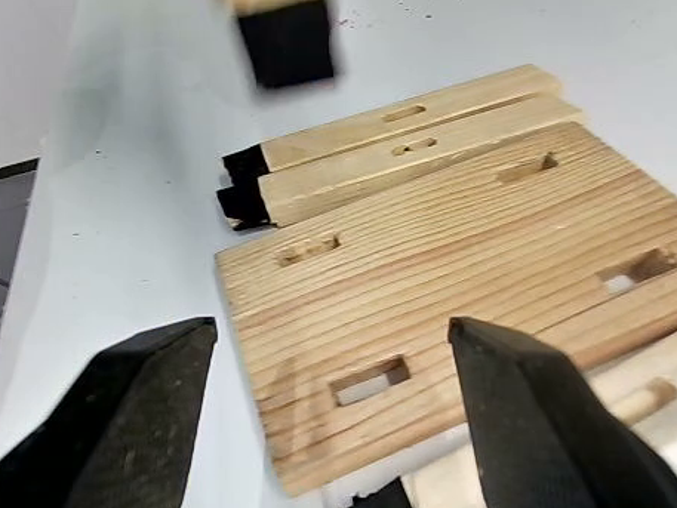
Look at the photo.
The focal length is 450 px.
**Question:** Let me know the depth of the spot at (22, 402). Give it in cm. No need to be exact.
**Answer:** Maybe 23 centimeters.

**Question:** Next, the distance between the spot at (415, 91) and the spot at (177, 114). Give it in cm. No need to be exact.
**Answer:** I get 20 centimeters.

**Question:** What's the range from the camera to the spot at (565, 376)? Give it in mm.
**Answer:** Depth: 67 millimeters.

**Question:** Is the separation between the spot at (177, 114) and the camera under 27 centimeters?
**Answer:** no

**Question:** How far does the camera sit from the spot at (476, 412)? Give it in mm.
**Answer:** Somewhere near 86 millimeters.

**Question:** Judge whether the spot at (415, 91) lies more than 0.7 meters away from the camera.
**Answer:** no

